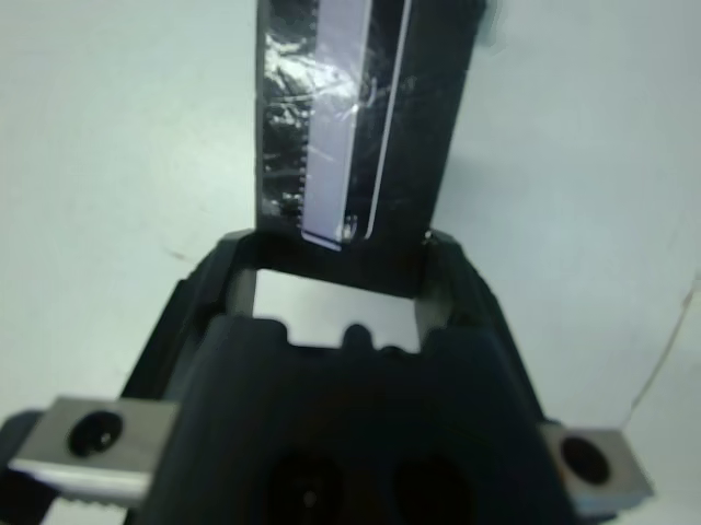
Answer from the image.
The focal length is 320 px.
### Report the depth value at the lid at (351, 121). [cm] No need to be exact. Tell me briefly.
Seen from the camera, the lid at (351, 121) lies at a depth of 9 centimeters.

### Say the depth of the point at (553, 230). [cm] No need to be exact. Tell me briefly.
Looking through the camera, the point at (553, 230) is about 17 centimeters away.

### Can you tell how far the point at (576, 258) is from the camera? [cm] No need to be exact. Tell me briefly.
Seen from the camera, the point at (576, 258) lies at a depth of 17 centimeters.

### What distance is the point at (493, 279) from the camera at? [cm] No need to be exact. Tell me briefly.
The point at (493, 279) has a depth from the camera of 17 centimeters.

